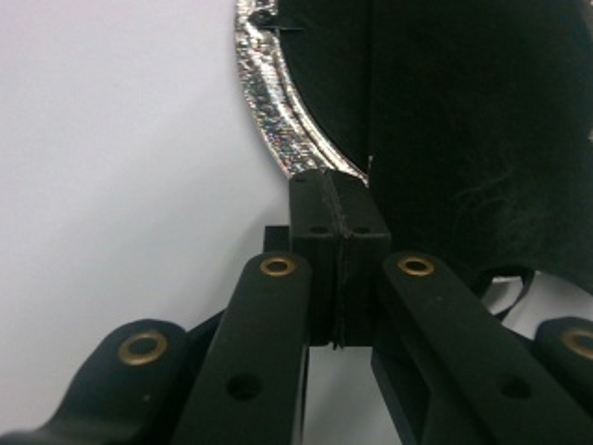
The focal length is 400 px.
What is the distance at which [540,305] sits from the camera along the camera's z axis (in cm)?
10.7

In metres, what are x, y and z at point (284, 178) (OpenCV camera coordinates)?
(-0.003, -0.012, 0.113)

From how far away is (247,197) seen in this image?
11.9 centimetres

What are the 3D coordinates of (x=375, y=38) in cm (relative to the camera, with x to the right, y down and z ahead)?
(2.7, -6.3, 13.6)

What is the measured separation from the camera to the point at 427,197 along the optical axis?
10.9 cm

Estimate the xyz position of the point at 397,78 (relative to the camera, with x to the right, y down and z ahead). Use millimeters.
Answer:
(32, -46, 127)

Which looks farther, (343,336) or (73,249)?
(73,249)

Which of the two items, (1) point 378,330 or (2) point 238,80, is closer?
(1) point 378,330

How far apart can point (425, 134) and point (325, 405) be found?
79mm

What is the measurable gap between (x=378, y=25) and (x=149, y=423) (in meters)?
0.138

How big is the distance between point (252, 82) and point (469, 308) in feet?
0.309

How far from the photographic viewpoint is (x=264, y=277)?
7.3 centimetres

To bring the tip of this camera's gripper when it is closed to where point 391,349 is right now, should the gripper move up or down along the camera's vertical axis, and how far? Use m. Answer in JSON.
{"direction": "down", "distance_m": 0.028}

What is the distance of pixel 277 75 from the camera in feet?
0.408

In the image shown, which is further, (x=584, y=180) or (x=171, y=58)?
(x=171, y=58)

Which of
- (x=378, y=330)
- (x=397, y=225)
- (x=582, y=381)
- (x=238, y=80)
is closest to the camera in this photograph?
(x=582, y=381)

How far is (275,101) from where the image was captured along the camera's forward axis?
120 mm

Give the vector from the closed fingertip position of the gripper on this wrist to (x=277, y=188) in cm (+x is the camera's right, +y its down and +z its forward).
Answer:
(-1.1, -0.5, 0.7)

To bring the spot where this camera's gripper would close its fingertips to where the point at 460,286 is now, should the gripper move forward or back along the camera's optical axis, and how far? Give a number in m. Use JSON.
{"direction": "back", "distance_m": 0.038}

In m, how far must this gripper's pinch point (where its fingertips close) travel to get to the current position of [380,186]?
0.018

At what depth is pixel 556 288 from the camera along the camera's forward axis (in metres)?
0.108

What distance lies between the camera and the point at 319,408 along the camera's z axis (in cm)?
9.6

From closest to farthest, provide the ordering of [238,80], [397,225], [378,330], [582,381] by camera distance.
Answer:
[582,381]
[378,330]
[397,225]
[238,80]

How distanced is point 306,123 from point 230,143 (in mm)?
26

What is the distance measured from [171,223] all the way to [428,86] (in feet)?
0.295

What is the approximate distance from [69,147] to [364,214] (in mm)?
98

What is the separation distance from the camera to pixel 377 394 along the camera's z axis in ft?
0.316
